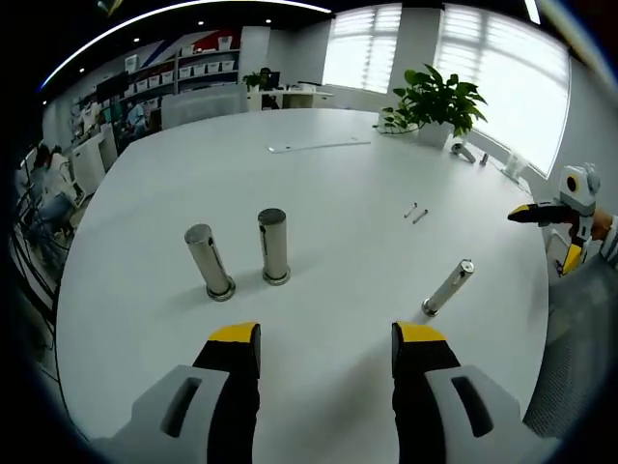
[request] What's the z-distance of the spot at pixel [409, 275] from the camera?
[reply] ~7.6 in.
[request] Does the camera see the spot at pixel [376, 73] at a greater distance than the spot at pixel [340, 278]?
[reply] Yes.
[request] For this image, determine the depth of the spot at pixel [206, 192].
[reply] ~10.2 in.
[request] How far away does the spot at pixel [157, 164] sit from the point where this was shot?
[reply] ~12.9 in.
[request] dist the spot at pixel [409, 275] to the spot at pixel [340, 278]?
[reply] ~2.9 in.
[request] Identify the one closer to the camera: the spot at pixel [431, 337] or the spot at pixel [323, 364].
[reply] The spot at pixel [431, 337].
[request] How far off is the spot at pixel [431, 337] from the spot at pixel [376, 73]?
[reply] ~137.2 in.
